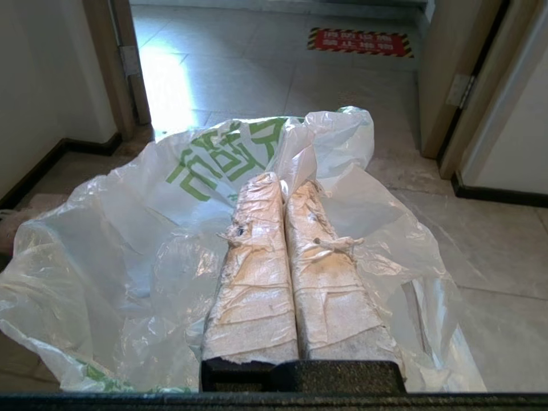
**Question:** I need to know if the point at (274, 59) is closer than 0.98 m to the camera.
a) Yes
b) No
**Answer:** b

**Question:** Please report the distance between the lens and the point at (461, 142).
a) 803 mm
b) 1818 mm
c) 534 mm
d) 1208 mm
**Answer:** d

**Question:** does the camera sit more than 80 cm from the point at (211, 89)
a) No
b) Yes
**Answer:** b

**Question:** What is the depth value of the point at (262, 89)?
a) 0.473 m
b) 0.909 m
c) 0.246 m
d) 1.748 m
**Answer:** d

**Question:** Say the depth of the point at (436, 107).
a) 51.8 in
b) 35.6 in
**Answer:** a

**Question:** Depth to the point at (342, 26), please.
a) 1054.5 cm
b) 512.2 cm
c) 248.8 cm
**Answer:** c

